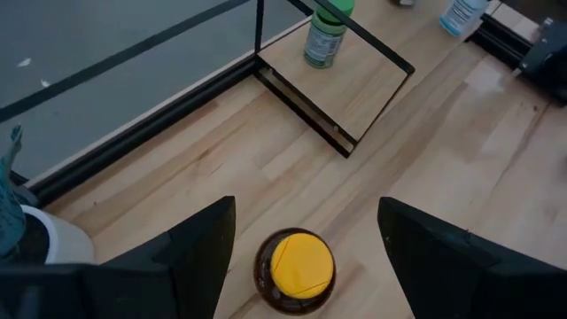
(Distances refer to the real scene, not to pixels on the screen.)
Between point x=446, y=304 and point x=520, y=257, the distance is 0.8 inches.
Between point x=469, y=148 and point x=63, y=110, the distance is 68.2 inches.
Between point x=355, y=18 and point x=197, y=14, the distance is 66.1 inches.
The depth of point x=469, y=148 is 18.0 inches.
The picture puts point x=446, y=304 at a depth of 2.8 inches.
The range from the camera to point x=355, y=18 is 19.3 inches.
In camera coordinates, point x=520, y=257 has a depth of 2.5 inches.
